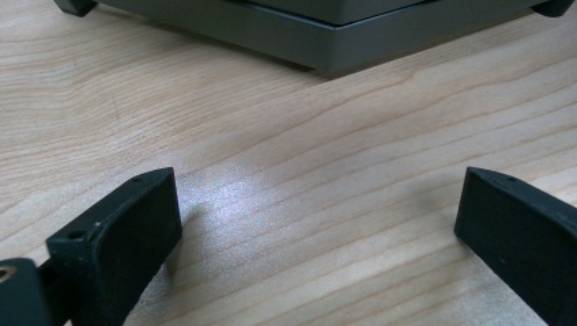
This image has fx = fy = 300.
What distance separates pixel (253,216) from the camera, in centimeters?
10.1
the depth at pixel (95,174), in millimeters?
109
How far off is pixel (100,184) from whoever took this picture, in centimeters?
10.7
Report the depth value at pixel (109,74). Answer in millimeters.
134
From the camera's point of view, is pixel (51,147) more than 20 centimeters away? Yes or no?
no
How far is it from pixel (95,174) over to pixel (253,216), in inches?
2.4
